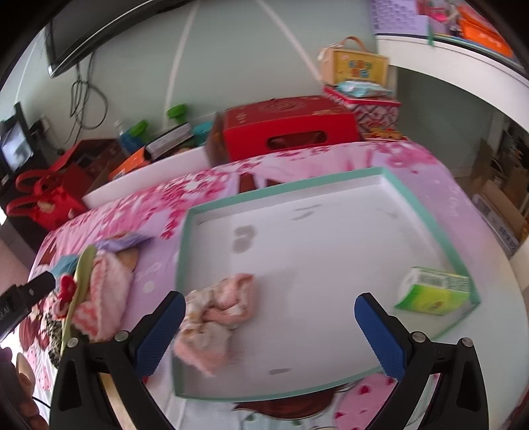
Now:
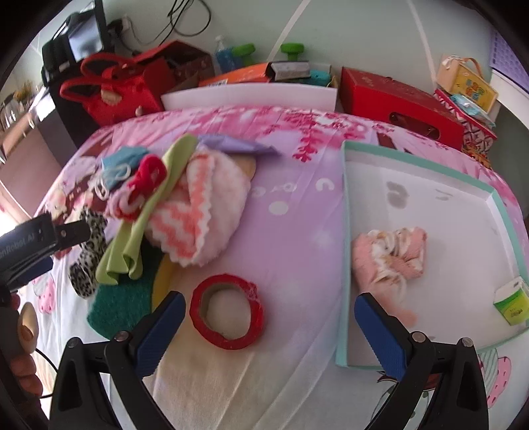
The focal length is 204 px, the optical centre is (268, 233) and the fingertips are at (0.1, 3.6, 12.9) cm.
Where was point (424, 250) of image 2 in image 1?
[247, 292]
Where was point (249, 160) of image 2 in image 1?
[131, 252]
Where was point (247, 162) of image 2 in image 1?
[128, 255]
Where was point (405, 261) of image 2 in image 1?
[222, 310]
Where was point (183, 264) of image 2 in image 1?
[95, 340]
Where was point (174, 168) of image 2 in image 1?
[82, 277]
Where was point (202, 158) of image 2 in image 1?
[98, 263]
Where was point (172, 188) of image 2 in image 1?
[86, 290]
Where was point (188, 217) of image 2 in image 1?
[92, 310]
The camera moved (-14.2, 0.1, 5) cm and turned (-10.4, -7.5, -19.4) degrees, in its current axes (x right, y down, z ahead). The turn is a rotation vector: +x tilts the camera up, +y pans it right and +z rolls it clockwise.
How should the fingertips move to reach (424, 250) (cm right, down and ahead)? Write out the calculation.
Match in image 1: (247, 292)
Lens distortion: too large to triangulate
Depth by eye ≈ 13.6 cm
Right of the camera ≈ 13.3 cm
Down from the camera ≈ 1.5 cm
Offset = (right, down, depth) - fingertips = (13.3, 1.5, 13.6) - (0.1, 3.6, 12.9) = (13.2, -2.1, 0.7) cm
Between the fingers? no
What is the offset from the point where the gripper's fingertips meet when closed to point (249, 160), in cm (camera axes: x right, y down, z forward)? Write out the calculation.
Match in image 1: (131, 252)
Lens distortion: too large to triangulate
Depth by eye ≈ 22.3 cm
Right of the camera ≈ -2.1 cm
Down from the camera ≈ -8.3 cm
Offset = (right, down, depth) - fingertips = (-2.1, -8.3, 22.3) - (0.1, 3.6, 12.9) = (-2.2, -11.9, 9.4) cm
Between the fingers? no
